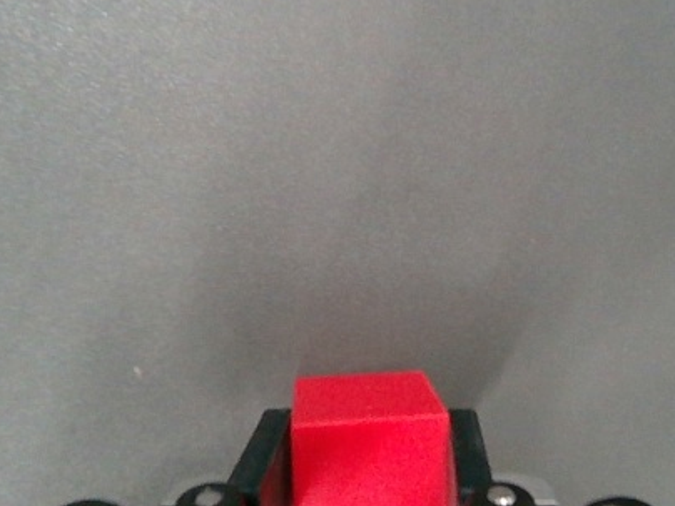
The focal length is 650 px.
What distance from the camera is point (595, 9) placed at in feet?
0.576

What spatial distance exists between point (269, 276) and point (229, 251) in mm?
12

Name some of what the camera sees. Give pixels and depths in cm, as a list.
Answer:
- red cube (370, 473): 14.1 cm

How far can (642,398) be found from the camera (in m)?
0.189

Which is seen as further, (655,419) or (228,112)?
(655,419)

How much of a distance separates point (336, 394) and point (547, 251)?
72 millimetres

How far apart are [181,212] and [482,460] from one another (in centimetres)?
9.2

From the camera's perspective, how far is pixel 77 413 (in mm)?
164

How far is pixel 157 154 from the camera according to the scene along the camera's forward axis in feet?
0.531

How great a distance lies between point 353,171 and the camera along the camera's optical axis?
0.556 feet

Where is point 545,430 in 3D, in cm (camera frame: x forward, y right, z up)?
(18.5, 6.0, -5.1)

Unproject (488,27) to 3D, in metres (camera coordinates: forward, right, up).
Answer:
(0.171, 0.041, 0.062)

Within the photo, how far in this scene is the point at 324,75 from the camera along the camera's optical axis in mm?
166

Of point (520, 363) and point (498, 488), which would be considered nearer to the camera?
point (498, 488)

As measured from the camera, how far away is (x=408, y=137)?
0.561ft

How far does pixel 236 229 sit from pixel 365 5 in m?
0.067

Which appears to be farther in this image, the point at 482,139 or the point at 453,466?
the point at 482,139

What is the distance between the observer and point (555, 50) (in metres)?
0.175
